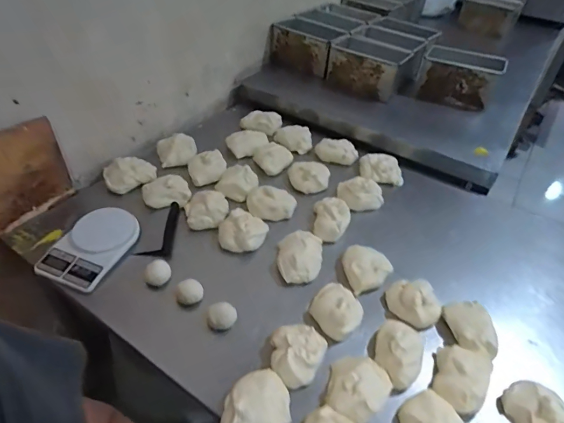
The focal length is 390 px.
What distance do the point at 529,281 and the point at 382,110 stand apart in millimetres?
769

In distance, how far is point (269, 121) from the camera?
1.32 metres

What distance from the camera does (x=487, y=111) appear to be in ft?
4.50

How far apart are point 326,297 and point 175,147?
0.64m

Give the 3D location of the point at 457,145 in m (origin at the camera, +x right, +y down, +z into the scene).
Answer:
(0.655, -0.246, 1.451)

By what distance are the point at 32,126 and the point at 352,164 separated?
865mm

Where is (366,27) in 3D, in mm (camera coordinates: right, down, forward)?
(341, -741, 1560)

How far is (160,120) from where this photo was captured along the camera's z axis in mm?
1273

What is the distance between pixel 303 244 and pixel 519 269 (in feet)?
1.70

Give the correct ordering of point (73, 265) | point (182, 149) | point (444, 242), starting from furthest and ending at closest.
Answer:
point (182, 149) > point (444, 242) > point (73, 265)

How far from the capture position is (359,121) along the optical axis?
143.5 cm

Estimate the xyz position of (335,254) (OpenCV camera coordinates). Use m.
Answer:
(0.126, 0.100, 0.910)

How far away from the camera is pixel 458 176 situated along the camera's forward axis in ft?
4.02

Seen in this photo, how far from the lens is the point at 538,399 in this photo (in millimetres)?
647

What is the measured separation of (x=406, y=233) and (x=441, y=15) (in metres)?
1.68

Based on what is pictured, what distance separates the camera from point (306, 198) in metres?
1.10

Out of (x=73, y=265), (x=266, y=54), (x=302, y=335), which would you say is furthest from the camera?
(x=266, y=54)

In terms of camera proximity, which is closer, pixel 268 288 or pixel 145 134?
pixel 268 288

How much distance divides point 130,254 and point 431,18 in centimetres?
201.0

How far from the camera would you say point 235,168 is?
1.10 m

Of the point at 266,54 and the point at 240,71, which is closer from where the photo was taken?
the point at 240,71

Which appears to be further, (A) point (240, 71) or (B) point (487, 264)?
(A) point (240, 71)

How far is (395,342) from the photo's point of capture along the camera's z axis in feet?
2.31
